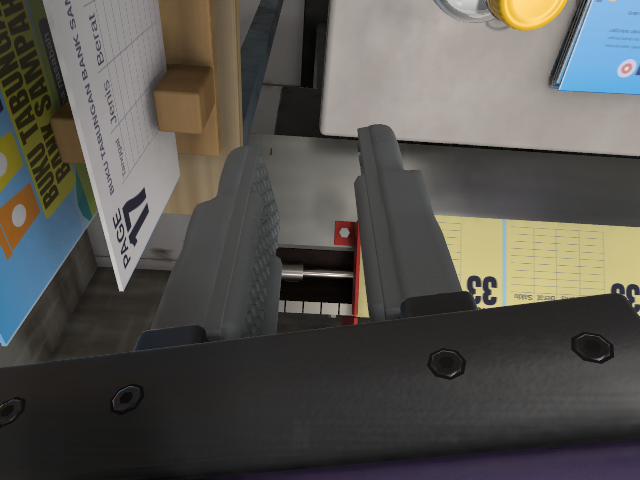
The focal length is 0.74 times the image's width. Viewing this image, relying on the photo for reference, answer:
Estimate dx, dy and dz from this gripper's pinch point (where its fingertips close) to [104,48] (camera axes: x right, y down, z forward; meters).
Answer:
(-0.089, -0.060, 0.048)

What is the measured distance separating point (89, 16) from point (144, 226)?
113 mm

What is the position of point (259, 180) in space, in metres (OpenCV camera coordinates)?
(-0.017, -0.017, 0.137)

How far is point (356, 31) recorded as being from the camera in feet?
1.37

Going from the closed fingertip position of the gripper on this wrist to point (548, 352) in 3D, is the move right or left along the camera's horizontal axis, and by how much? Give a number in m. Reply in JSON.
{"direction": "right", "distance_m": 0.030}

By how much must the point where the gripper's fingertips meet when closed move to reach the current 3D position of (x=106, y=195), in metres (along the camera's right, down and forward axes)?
(-0.094, 0.001, 0.060)

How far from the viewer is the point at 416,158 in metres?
0.53

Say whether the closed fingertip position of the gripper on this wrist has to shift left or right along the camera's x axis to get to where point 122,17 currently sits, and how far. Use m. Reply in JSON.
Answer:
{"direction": "left", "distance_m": 0.088}

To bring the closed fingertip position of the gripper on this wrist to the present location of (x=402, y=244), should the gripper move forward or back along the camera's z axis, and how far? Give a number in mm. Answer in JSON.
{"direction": "back", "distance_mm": 57}

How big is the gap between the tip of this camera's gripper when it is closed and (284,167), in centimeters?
37.3

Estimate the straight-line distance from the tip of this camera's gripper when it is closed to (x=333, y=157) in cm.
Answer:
37.8

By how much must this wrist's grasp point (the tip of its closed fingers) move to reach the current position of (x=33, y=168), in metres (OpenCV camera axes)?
(-0.128, -0.012, 0.063)

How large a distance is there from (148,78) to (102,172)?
74 mm

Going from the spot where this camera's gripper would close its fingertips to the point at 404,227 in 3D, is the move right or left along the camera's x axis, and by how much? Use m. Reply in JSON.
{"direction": "right", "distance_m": 0.019}

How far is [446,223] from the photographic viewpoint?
1.707 ft

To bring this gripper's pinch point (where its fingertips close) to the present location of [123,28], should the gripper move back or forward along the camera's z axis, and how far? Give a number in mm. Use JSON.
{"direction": "forward", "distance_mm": 65}

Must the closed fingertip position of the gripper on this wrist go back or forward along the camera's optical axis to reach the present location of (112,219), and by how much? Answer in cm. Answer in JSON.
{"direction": "forward", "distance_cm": 6.9}

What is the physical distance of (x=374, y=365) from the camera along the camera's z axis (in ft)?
0.20

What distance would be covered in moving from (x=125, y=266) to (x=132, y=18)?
0.12 metres

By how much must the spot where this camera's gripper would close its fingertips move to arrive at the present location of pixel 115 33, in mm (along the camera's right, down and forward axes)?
(-89, -70, 57)
